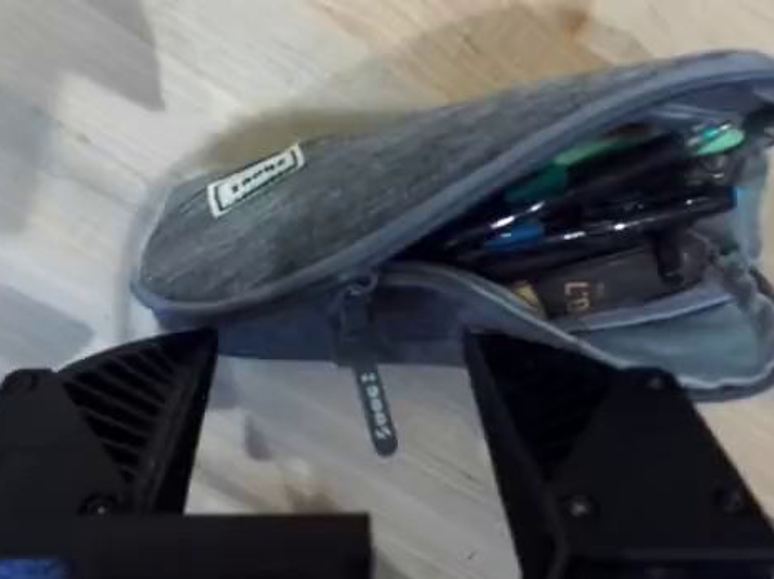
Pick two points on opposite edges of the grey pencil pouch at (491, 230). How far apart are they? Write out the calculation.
Actual size ~ 22.3 cm
Edges: (151, 239), (758, 224)
Size in pixels = sqrt((758 - 151)**2 + (239 - 224)**2) = 607 px
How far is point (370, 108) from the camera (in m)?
0.250
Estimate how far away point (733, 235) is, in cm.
22.4
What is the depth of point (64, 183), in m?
0.254
